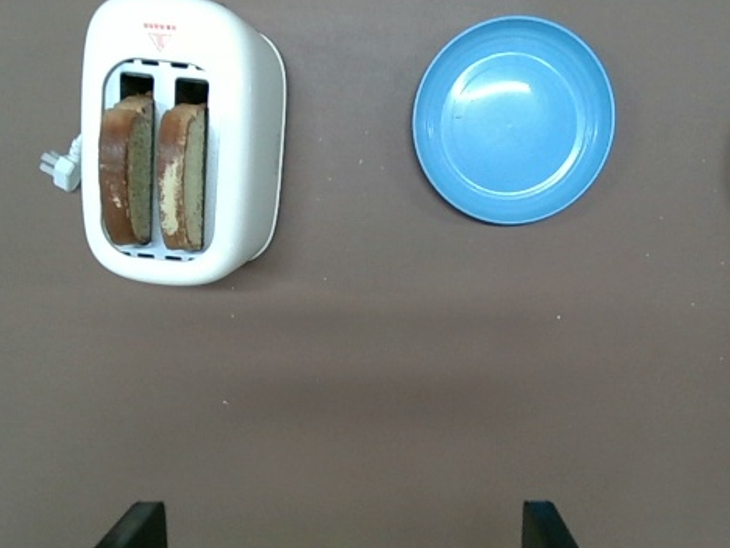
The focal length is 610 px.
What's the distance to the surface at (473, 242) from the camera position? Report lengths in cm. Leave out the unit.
63.9
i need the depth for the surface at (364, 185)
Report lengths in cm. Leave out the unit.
63.0
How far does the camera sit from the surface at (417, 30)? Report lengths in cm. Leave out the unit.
59.9
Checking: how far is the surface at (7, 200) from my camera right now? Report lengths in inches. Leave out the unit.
25.3
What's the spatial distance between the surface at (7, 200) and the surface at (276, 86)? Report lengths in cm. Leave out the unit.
31.8
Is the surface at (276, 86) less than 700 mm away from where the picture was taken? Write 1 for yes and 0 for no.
1
